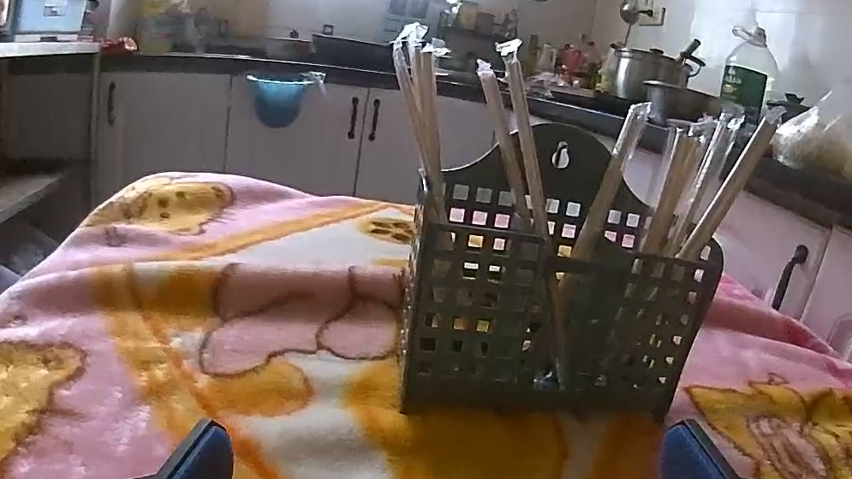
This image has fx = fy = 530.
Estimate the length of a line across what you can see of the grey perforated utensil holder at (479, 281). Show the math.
Physical size ≈ 17.6 cm
Edges: (558, 409), (566, 125)
Size in the image = √((566 − 558)² + (409 − 125)²) = 284 px
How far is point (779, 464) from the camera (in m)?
0.279
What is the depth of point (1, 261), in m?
0.880
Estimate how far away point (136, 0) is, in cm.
155.5
